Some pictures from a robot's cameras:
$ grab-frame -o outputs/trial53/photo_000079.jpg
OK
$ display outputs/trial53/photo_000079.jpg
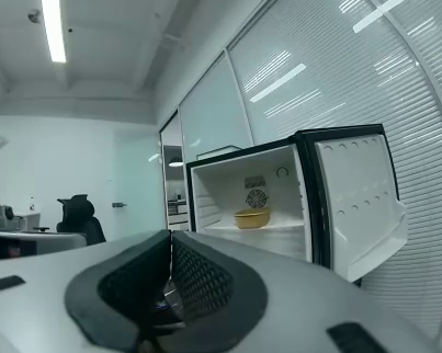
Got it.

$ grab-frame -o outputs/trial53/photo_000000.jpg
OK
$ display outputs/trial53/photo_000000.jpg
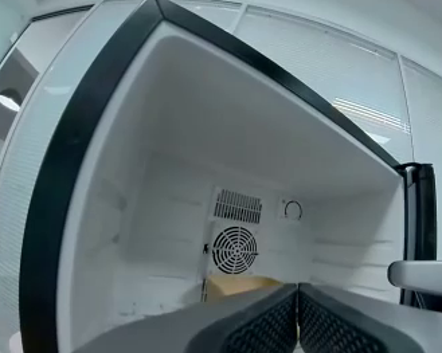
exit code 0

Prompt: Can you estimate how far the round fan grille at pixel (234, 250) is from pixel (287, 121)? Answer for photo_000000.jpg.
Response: 0.23 metres

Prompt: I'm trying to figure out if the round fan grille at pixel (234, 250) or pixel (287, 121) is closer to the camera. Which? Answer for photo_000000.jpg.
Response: pixel (287, 121)

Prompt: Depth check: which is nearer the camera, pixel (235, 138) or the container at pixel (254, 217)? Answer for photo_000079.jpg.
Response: the container at pixel (254, 217)

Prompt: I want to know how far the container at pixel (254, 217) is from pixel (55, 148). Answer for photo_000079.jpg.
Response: 2.84 metres

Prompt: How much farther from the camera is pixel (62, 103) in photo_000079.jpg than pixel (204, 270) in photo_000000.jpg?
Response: 1.44 metres

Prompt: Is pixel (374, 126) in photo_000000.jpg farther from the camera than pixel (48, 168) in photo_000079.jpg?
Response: no

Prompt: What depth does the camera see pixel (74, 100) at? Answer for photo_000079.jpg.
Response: 1.90 metres

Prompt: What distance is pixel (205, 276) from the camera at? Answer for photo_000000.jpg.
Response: 0.32 metres

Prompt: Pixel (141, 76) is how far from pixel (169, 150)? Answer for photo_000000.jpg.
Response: 0.20 metres

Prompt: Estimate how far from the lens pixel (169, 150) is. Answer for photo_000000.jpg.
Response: 0.33 metres

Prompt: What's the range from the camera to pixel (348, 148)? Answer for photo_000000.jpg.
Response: 0.21 metres

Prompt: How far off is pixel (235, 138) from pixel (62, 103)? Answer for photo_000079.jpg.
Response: 2.86 metres

